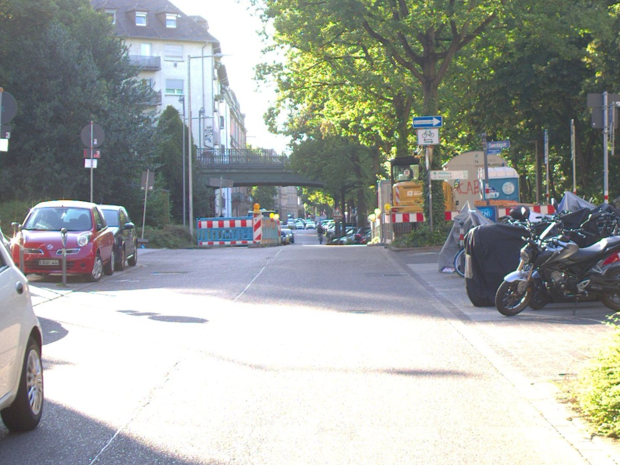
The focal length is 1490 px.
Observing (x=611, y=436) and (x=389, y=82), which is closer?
(x=611, y=436)

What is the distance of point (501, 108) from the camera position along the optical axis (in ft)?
231

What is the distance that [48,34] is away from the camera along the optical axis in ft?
187

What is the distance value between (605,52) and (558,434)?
39945 mm

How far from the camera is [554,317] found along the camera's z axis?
18.7 meters

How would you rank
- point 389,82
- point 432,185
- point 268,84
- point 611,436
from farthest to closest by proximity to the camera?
point 268,84, point 389,82, point 432,185, point 611,436

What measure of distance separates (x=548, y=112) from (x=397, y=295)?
48.6m

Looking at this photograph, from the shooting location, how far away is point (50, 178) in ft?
183

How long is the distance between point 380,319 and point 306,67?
36.8 m

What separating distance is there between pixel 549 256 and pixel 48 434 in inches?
387

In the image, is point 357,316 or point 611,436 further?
point 357,316

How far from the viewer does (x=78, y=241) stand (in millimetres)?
26802

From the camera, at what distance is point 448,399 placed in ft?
36.7

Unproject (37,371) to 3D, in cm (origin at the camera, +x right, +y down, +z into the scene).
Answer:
(-174, 88, 956)

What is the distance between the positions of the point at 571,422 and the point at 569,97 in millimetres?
51889

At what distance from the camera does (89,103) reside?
187 feet

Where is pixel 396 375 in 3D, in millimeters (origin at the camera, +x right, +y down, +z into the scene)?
(736, 1208, 12678)

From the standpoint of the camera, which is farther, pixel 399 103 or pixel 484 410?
pixel 399 103

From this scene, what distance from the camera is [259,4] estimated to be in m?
38.3

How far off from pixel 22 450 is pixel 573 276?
10.7 meters

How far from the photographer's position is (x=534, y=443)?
30.3 feet

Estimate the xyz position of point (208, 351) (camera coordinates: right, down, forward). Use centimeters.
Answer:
(-99, 115, 1443)

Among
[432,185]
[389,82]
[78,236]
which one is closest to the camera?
[78,236]
